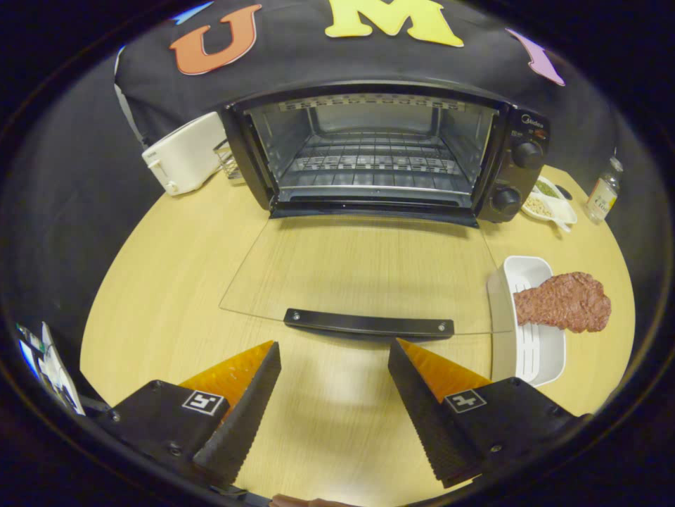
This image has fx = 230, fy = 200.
(1) Figure out the depth difference between the point at (295,169) and the closer point at (178,369)
Solution: Approximately 125 millimeters
(2) What depth would a depth sensor at the camera report for the point at (266,100)?
Solution: Approximately 166 millimeters
(3) Determine whether the point at (361,384) is positioned at a distance of less than 71 millimeters from the camera. (yes/no)
Solution: No
